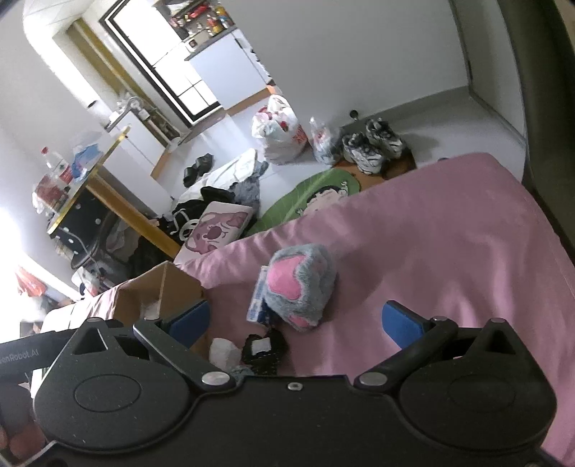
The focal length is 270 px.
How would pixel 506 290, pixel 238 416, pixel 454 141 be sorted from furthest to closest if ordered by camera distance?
pixel 454 141 > pixel 506 290 > pixel 238 416

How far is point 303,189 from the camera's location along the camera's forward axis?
117.0cm

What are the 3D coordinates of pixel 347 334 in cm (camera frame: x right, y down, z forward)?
(5.4, 10.2, 26.7)

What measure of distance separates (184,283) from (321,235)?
21.4 cm

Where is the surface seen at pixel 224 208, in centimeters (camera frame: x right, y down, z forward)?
(-33.7, -13.6, 122.5)

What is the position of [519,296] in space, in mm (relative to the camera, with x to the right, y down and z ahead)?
(211, 56, 183)

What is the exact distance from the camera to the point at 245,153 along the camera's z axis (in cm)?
161.7

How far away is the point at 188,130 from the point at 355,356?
10.298 feet

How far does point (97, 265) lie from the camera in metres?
1.20

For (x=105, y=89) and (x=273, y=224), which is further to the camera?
(x=105, y=89)

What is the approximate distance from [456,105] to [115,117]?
290.1cm

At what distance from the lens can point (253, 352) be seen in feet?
0.96

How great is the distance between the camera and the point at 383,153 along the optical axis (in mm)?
974

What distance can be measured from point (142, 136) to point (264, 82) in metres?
1.36

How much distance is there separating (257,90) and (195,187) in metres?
1.11

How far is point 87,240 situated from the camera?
111.4cm

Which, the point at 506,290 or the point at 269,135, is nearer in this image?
the point at 506,290

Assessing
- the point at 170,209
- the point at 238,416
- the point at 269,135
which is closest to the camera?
the point at 238,416

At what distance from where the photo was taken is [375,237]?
0.32 m

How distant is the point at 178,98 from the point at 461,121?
2849mm

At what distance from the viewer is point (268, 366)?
27.8cm

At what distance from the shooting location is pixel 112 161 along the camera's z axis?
1.33m

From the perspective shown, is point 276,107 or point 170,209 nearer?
point 276,107
